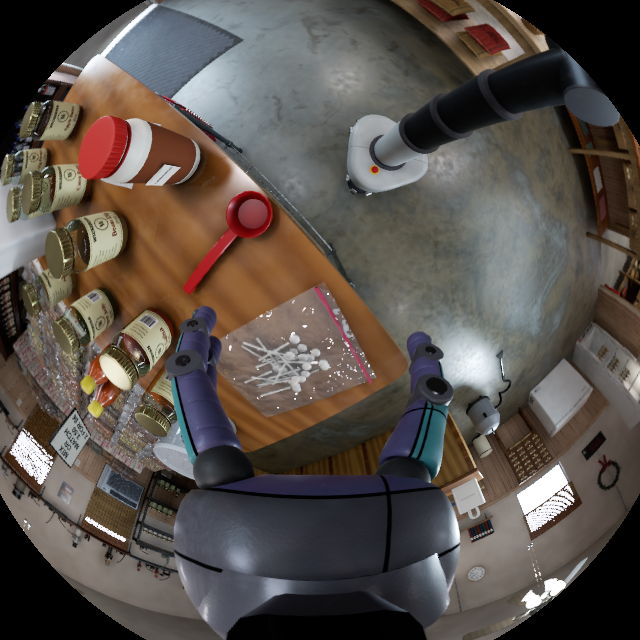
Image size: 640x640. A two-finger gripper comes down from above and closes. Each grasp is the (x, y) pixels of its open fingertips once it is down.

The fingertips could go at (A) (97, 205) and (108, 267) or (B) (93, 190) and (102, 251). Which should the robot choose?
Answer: A

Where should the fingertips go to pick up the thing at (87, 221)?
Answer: [[98, 207], [108, 264]]

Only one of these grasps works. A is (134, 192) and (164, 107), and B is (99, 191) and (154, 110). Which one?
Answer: B

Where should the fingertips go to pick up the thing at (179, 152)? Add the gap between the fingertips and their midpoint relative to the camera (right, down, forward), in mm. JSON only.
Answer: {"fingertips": [[110, 193], [139, 108]], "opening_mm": 79, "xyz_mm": [-165, -142, 88]}

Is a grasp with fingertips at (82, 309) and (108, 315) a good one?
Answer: No

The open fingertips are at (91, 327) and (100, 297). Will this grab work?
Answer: No

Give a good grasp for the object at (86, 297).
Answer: [[83, 289], [107, 332]]

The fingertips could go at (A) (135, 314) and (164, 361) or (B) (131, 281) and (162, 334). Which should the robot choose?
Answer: A

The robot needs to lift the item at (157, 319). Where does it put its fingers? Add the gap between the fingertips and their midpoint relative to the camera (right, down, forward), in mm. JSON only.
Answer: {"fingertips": [[135, 314], [167, 356]], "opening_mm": 77, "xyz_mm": [-237, 22, 244]}

